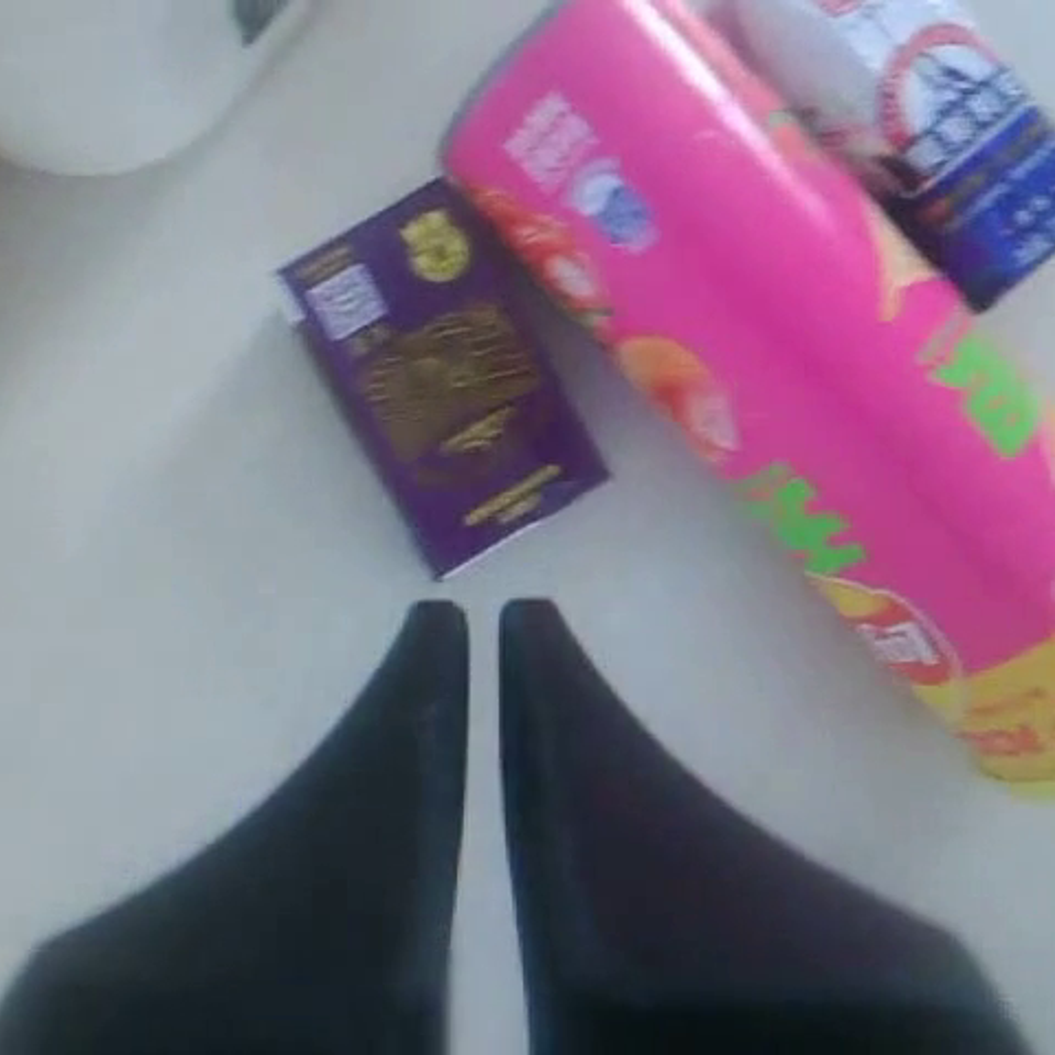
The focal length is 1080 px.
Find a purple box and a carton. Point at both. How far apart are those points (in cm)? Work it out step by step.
Purple box: at (440, 374), depth ≈ 26.1 cm
Carton: at (950, 132), depth ≈ 25.1 cm
Difference across the image ≈ 12.9 cm
Depth difference = 26.1 − 25.1 = 1.0 cm
Straight-line distance = √(difference across the image² + depth difference²) = √(12.9² + 1.0²) = 12.9 cm
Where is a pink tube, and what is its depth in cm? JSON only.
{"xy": [818, 374], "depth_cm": 23.3}
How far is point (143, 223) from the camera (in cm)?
29.2
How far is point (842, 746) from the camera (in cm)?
29.2
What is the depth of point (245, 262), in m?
0.292
